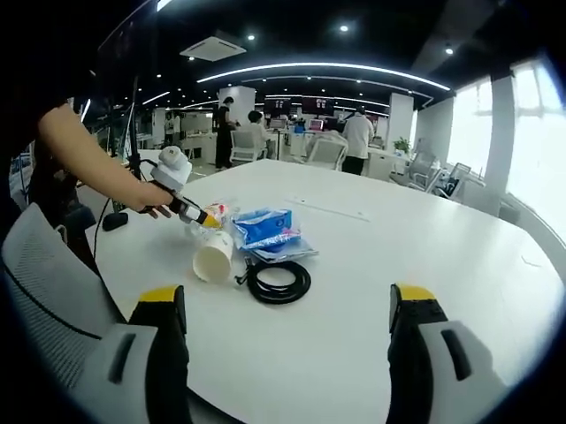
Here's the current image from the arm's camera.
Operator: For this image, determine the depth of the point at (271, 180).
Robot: The point at (271, 180) sits about 83.3 cm away.
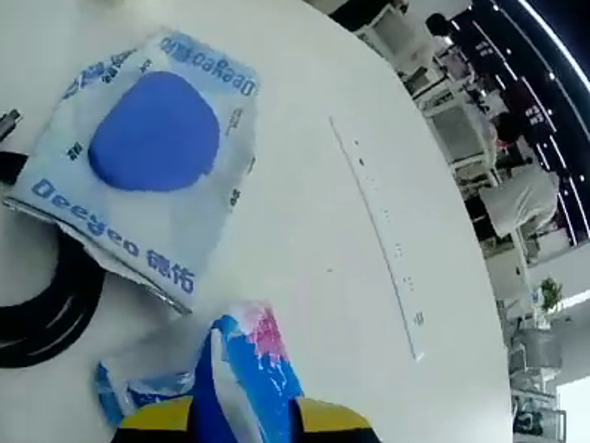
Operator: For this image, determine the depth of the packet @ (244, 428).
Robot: The packet @ (244, 428) sits about 10.1 cm away.
